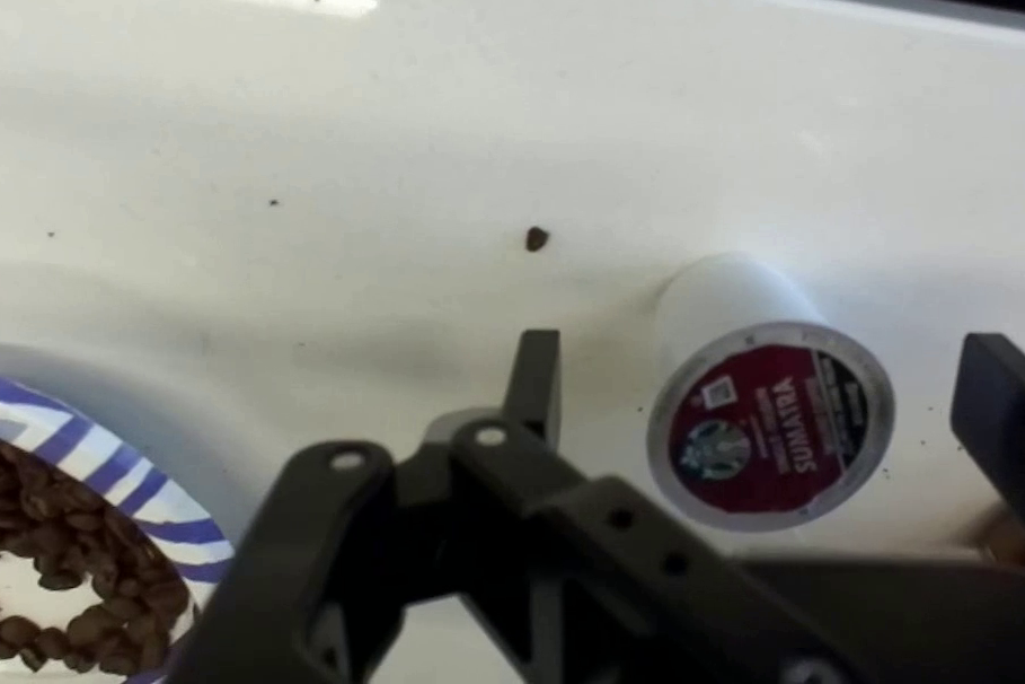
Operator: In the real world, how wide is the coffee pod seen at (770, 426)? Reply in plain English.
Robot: A gripper closing on the coffee pod seen at (770, 426) needs an opening of about 4.6 centimeters.
